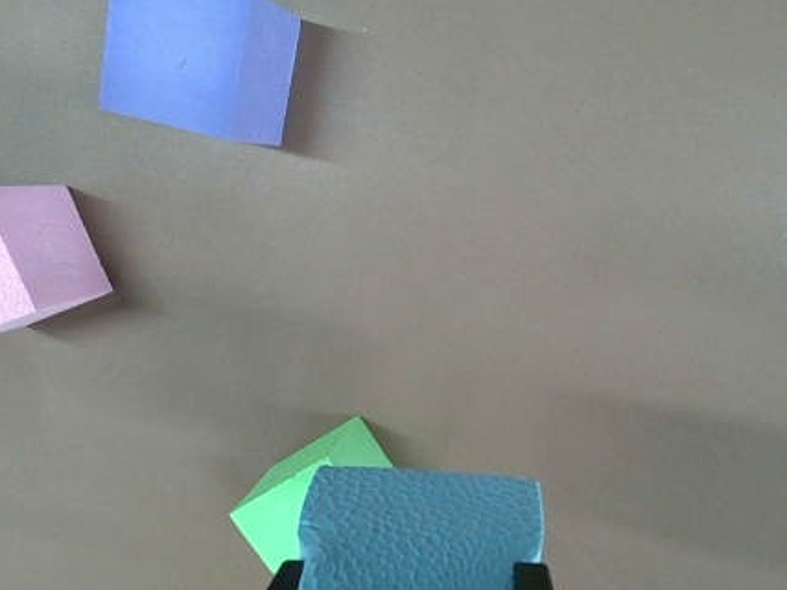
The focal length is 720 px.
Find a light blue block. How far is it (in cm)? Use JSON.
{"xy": [199, 52], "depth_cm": 29.0}
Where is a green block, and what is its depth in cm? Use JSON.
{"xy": [264, 515], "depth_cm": 33.8}
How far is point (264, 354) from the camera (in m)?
0.383
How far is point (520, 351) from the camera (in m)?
0.365
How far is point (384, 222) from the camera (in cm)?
35.8
